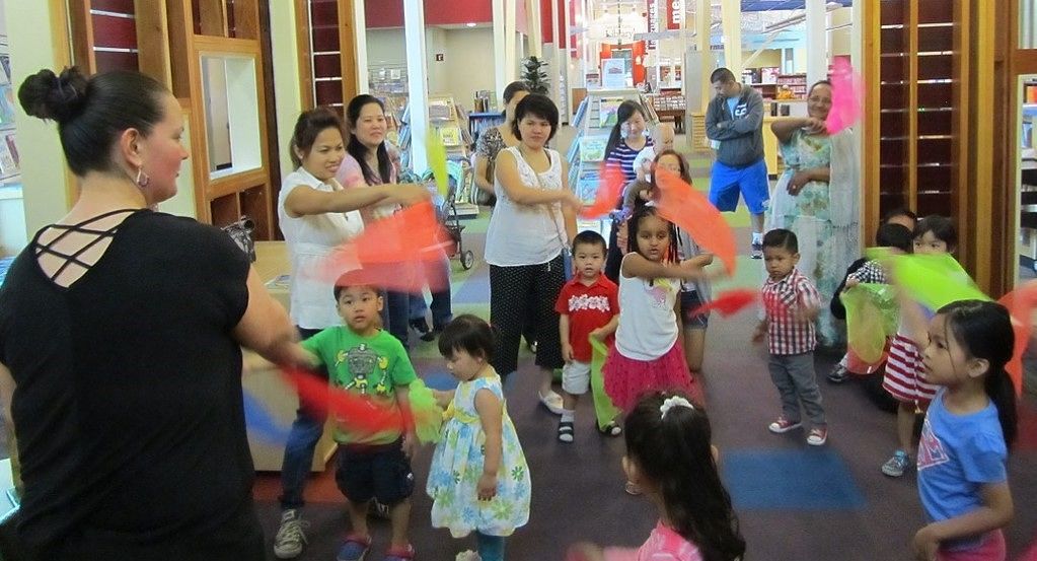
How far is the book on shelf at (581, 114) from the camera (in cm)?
1260.2
